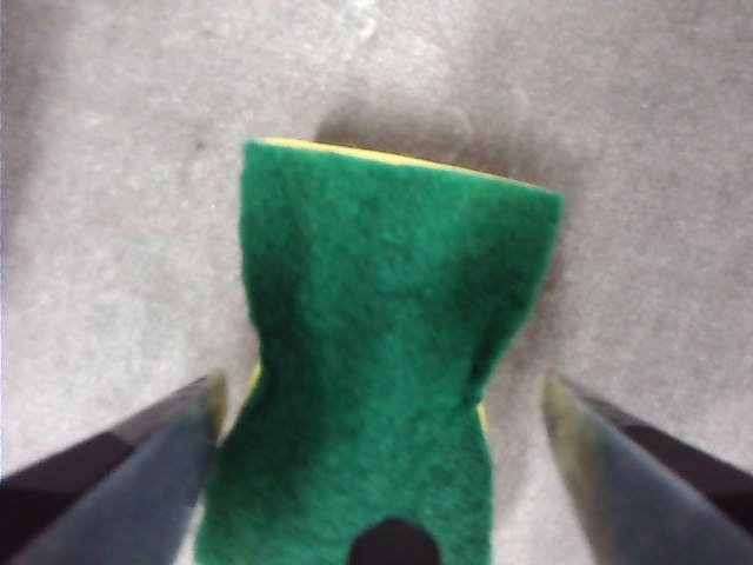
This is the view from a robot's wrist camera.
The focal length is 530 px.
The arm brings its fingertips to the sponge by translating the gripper 1 millimeter to the right, 18 millimeters up and 17 millimeters back.
